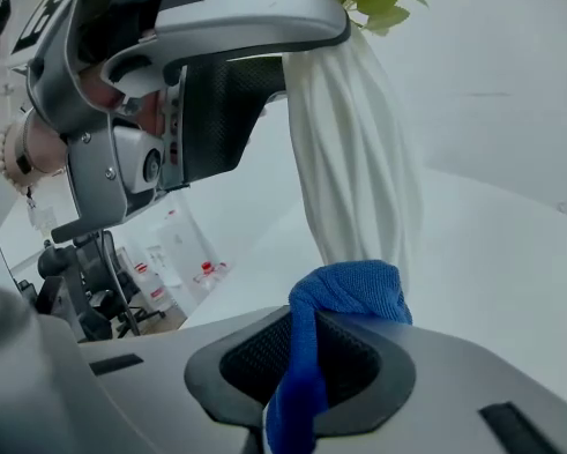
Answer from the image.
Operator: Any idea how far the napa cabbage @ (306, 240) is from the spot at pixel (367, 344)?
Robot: No napa cabbage in view, so I can't say.
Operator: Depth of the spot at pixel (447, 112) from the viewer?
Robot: 490 mm, roughly.
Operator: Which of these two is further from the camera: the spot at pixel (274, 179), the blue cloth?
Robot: The spot at pixel (274, 179), I'd say.
